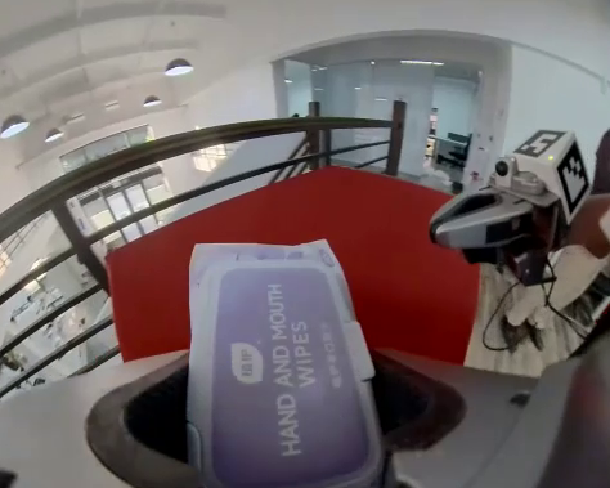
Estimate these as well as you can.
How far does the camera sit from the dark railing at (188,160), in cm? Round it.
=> 618 cm
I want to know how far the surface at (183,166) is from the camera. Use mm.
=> 6176 mm
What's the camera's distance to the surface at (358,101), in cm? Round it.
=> 403 cm
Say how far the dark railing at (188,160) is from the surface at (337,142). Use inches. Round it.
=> 212 in
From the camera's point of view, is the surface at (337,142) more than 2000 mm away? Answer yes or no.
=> yes
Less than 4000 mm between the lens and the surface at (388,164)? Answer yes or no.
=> yes
